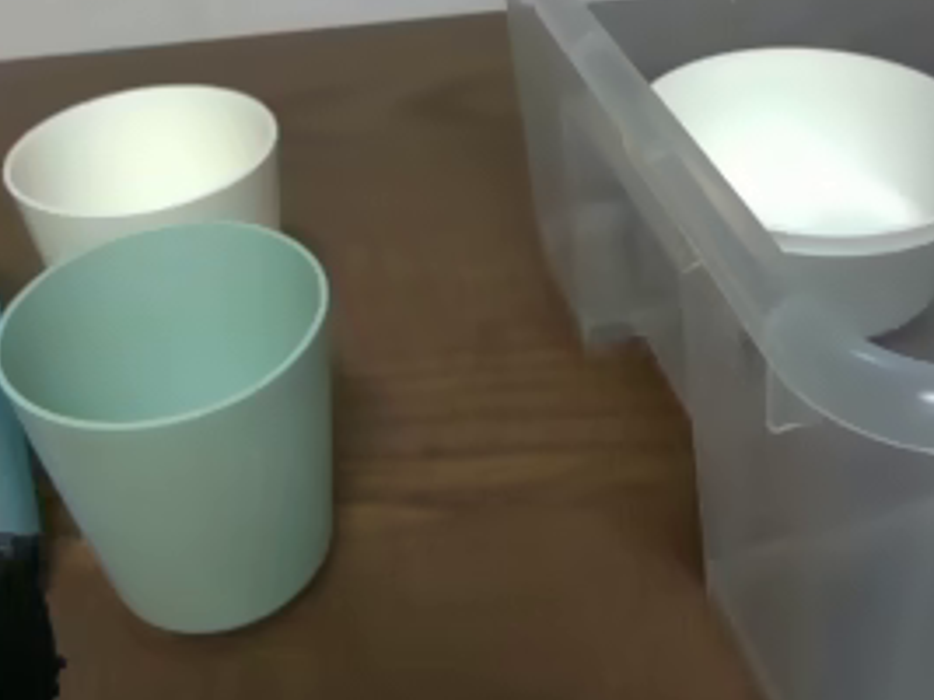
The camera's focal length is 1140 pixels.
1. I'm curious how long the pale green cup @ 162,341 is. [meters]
0.101
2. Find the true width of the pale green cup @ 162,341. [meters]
0.067
